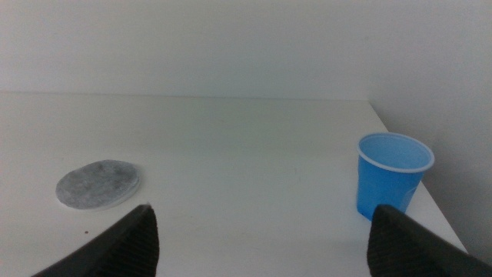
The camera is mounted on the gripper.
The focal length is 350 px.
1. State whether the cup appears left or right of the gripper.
Should be right.
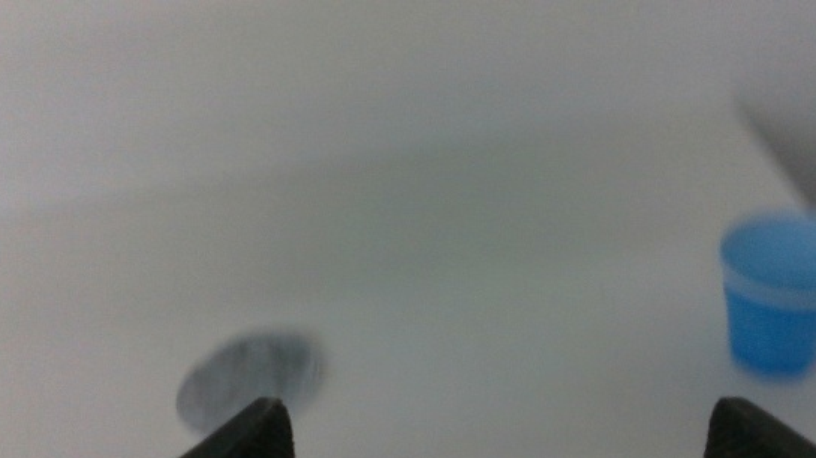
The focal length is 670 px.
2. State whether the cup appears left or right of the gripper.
Should be right.
